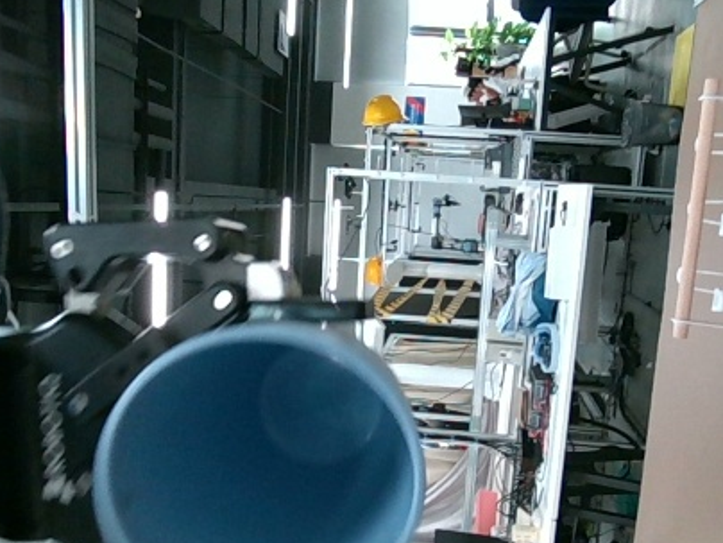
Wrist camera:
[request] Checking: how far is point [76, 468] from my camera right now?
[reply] 8.9 inches
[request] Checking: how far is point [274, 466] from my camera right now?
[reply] 9.3 inches
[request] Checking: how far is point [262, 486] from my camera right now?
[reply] 9.0 inches
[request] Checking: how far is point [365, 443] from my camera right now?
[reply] 9.4 inches
